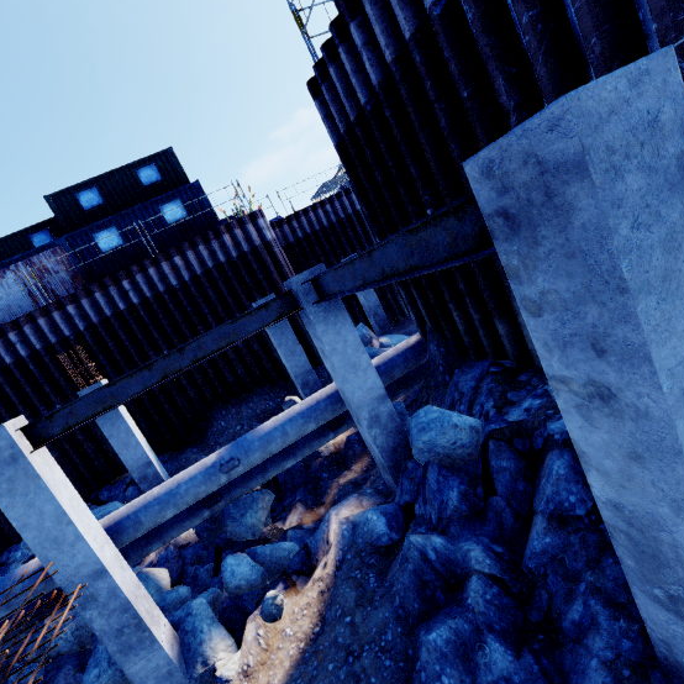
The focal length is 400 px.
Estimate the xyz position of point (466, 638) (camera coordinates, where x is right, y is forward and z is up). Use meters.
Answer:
(1.16, 3.64, -2.79)

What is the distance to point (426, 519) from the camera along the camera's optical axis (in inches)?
225

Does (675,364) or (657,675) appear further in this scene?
(657,675)

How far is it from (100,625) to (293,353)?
24.0 feet

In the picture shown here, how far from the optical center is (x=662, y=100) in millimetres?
1678

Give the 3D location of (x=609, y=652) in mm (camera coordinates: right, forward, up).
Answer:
(1994, 2941, -2326)

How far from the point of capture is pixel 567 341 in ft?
6.73

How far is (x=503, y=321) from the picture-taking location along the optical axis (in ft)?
20.7

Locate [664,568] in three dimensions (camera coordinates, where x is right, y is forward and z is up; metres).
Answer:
(1.79, 2.22, -1.26)

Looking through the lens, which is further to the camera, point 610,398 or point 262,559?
point 262,559

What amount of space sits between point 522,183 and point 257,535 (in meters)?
8.87

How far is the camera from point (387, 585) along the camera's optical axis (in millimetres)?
4902

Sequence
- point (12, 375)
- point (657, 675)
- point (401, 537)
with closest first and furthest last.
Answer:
point (657, 675)
point (401, 537)
point (12, 375)

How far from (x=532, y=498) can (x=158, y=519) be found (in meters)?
6.74

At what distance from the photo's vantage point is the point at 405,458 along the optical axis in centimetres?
689

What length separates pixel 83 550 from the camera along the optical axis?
17.5 ft

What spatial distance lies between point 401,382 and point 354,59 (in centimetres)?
651

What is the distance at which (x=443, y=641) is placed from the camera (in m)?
3.63

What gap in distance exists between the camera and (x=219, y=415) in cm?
1480

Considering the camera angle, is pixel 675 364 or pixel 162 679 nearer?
pixel 675 364

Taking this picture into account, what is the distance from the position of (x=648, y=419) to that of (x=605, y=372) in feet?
0.88

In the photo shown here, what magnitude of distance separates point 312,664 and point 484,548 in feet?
8.47

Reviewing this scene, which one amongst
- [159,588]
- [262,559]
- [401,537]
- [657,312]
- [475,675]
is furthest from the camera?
[159,588]
